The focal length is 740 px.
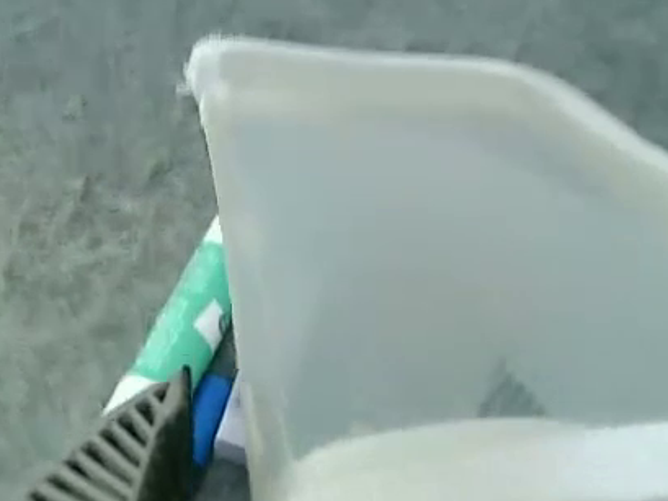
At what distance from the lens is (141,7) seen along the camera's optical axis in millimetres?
288

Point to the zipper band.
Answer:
[533, 454]

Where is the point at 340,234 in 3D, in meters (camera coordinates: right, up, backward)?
(0.002, 0.004, -0.191)

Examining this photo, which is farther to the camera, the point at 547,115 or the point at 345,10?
the point at 345,10

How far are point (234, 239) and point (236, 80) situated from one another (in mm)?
50

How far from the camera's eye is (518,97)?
22.1cm

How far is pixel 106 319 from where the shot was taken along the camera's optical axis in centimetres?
21.8

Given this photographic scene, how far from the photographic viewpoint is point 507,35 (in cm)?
29.6

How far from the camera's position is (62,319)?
0.711 ft

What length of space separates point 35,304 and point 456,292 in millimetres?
125

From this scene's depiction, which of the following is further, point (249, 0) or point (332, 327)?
point (249, 0)

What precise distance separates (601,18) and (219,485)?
23.2cm

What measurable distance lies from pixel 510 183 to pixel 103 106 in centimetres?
14.4

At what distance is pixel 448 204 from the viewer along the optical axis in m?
0.203

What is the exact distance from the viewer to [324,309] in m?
0.179

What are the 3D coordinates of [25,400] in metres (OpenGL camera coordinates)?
(-0.088, -0.043, -0.203)

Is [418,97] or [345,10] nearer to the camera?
[418,97]

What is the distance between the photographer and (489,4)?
0.993 ft
